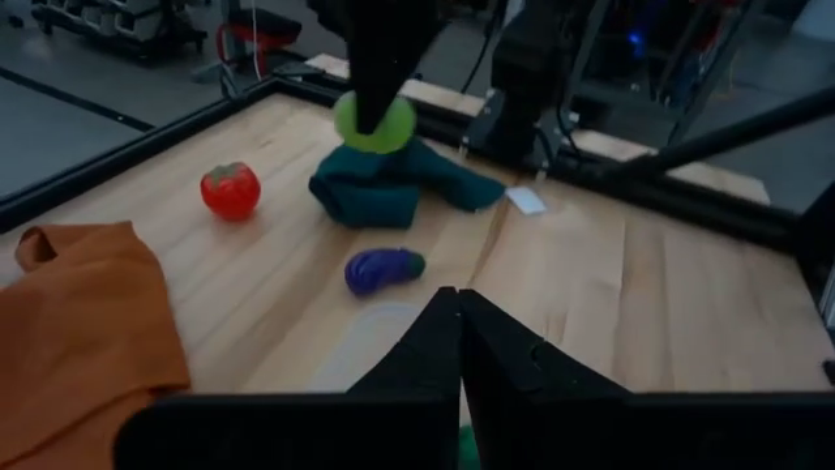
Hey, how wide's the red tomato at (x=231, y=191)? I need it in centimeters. roughly 5.4 centimeters
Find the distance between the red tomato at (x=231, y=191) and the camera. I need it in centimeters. Looks like 39.6 centimeters.
